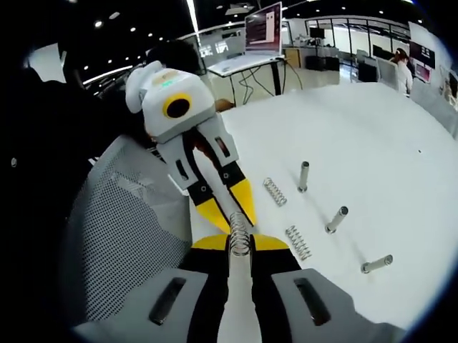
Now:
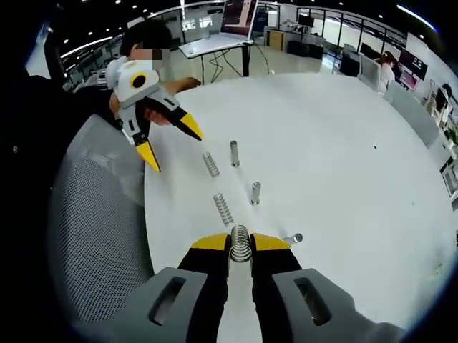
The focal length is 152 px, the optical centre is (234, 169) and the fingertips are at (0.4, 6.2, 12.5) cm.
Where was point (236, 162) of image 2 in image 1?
[303, 187]
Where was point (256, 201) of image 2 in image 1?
[333, 228]
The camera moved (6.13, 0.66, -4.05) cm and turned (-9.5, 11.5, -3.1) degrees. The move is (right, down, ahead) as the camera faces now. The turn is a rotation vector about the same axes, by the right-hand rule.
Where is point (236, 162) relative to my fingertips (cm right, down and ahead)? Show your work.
In image 1: (303, 187)
Lens distortion: too large to triangulate
Depth by eye ≈ 28.0 cm
Right of the camera = (x − centre x) × depth ÷ focal length = (236 − 234) × 28.0 ÷ 152 = 0.4 cm
Down from the camera = (y − centre y) × depth ÷ focal length = (162 − 169) × 28.0 ÷ 152 = -1.3 cm
From the fingertips = (right, down, depth) − fingertips = (0.4, -1.3, 28.0) − (0.4, 6.2, 12.5) = (0.0, -7.5, 15.5) cm
Between the fingers? no
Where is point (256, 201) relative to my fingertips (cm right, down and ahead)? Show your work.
In image 1: (333, 228)
Lens distortion: too large to triangulate
Depth by eye ≈ 23.3 cm
Right of the camera = (x − centre x) × depth ÷ focal length = (256 − 234) × 23.3 ÷ 152 = 3.4 cm
Down from the camera = (y − centre y) × depth ÷ focal length = (201 − 169) × 23.3 ÷ 152 = 4.9 cm
From the fingertips = (right, down, depth) − fingertips = (3.4, 4.9, 23.3) − (0.4, 6.2, 12.5) = (3.0, -1.3, 10.8) cm
Between the fingers? no
